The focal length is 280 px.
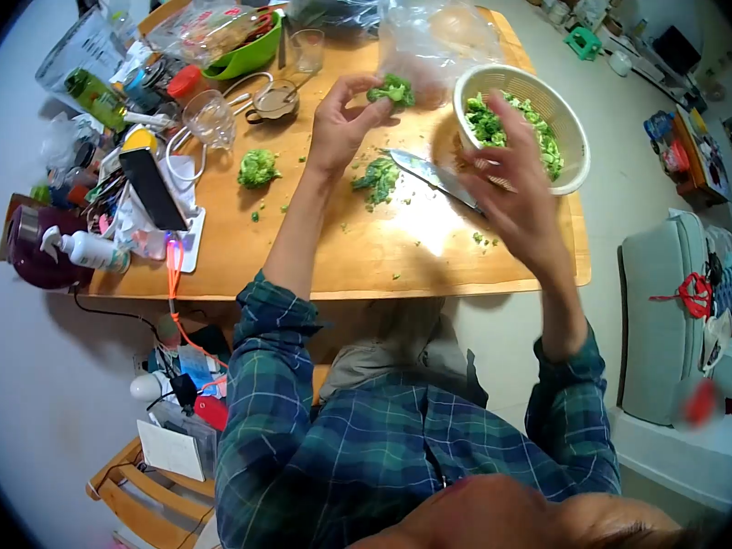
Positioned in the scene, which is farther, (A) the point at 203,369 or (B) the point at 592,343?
(A) the point at 203,369

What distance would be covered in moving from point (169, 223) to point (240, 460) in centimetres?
35.1

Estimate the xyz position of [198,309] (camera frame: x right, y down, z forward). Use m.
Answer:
(-0.676, 0.145, 0.990)

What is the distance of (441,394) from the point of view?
417mm

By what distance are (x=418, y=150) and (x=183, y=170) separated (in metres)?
0.390

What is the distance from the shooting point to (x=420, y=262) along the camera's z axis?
39.2cm

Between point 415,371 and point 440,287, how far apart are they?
21.4 cm

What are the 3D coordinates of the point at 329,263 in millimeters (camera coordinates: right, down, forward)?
(-52, -15, 397)

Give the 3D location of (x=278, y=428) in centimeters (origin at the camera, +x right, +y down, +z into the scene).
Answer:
(-8.6, 15.2, 23.8)

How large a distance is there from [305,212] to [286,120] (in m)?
0.228

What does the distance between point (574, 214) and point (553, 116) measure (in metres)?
0.186

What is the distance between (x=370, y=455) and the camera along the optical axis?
254mm

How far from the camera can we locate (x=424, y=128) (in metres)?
0.418

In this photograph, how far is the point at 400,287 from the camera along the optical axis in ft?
1.292

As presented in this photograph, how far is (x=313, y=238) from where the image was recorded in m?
0.332

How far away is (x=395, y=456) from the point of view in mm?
261

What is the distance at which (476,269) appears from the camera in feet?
1.298

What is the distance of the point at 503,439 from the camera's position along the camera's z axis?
28.9 centimetres

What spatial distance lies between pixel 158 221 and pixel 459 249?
0.471 meters
